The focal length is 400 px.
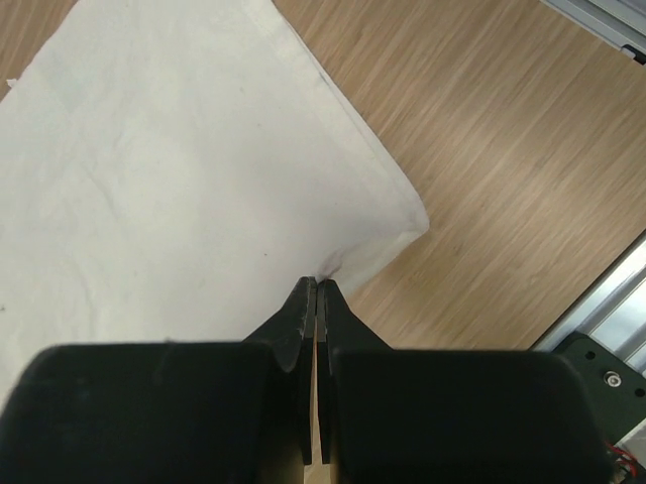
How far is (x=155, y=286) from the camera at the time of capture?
372mm

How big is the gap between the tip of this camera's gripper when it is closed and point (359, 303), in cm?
18.1

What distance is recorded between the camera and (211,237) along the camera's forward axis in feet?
1.152

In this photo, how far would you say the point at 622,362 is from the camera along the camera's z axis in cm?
27.2

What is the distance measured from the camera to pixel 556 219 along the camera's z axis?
0.282 m

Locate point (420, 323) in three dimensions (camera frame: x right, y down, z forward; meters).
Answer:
(0.076, 0.065, 0.314)

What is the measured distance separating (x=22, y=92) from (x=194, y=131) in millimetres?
195

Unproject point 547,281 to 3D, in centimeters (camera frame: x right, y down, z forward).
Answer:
(16.4, 3.0, 28.8)

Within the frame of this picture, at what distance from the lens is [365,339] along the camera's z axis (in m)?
0.089

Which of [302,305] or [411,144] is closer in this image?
[302,305]

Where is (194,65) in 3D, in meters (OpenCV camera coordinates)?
(-0.112, -0.152, 0.337)

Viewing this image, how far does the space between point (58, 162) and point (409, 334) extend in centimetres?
36.9

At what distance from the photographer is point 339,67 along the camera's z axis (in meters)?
0.307

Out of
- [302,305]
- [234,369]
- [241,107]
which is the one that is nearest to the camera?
[234,369]

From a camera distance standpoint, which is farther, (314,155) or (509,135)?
(314,155)

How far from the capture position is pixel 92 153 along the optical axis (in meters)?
0.373

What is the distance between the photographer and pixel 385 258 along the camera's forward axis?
315 mm

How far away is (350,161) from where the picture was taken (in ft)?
1.019

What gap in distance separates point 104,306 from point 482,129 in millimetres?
379

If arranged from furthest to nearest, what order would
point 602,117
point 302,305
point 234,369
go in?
point 602,117 → point 302,305 → point 234,369

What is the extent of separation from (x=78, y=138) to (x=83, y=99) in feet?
0.122

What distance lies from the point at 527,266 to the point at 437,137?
0.382 ft

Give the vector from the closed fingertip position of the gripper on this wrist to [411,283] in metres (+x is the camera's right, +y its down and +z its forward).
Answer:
(0.071, 0.016, 0.163)

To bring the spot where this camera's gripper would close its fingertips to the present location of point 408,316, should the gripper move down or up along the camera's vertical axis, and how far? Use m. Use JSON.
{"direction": "down", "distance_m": 0.042}

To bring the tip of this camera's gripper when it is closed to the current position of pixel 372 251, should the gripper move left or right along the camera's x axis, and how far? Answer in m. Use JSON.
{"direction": "right", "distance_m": 0.041}

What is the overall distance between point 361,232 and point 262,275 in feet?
0.310
